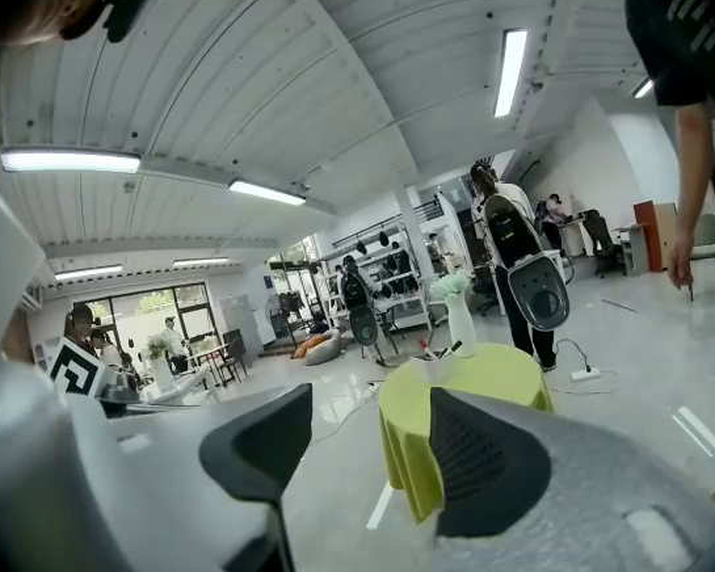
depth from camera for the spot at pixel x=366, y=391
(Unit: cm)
approx. 183.1cm

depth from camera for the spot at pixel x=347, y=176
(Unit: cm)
approx. 311.1cm

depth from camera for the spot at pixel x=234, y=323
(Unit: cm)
approx. 487.6cm

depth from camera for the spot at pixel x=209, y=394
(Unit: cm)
approx. 136.9cm

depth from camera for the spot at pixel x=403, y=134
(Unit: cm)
approx. 234.4cm

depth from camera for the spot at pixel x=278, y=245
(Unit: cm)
approx. 495.0cm

